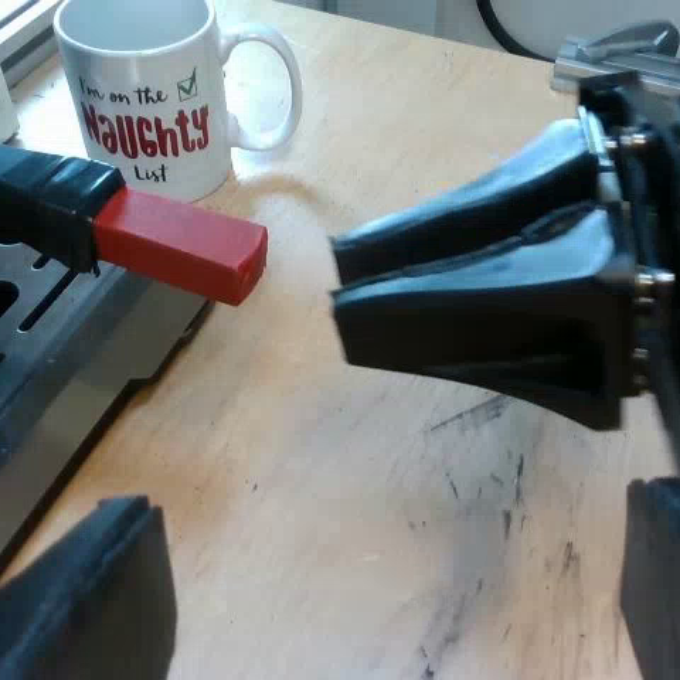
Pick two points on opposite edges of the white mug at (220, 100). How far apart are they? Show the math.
True size ≈ 12.1 cm
Edge pixels: (74, 100), (301, 100)
Size in the image = 301 - 74 = 227 px
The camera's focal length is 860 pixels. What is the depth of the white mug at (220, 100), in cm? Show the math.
Distance = focal length · true size / size in the image = 860 · 12.1 / 227 = 45.8 cm
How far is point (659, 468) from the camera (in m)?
0.382
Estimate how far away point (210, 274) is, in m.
0.238
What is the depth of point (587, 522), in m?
0.362
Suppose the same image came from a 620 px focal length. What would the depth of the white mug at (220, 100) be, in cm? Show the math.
Distance = focal length · true size / size in the image = 620 · 12.1 / 227 = 33.0 cm
